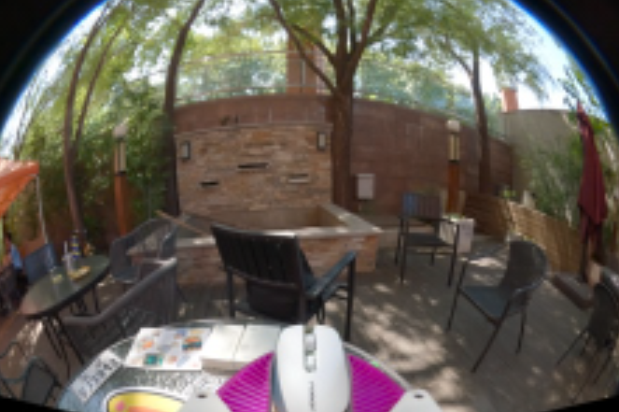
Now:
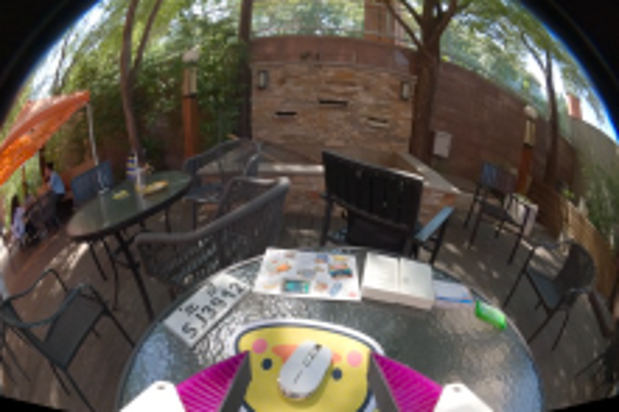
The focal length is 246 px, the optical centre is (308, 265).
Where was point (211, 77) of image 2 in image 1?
[139, 152]
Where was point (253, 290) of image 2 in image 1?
[124, 364]
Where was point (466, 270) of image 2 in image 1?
[399, 307]
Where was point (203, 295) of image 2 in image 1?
[93, 367]
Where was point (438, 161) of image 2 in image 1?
[364, 203]
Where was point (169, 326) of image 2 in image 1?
[74, 389]
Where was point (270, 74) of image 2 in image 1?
[192, 144]
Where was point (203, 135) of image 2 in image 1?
[134, 213]
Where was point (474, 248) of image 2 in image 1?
[407, 281]
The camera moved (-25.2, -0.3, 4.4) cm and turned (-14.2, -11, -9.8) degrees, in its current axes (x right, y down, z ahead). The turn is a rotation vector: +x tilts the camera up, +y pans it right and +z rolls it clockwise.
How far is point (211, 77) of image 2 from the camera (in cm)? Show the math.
Match in image 1: (139, 152)
Lens distortion: too large to triangulate
Depth: about 241.8 cm
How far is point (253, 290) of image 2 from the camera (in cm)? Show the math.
Match in image 1: (124, 364)
Lens distortion: too large to triangulate
Depth: about 47.5 cm
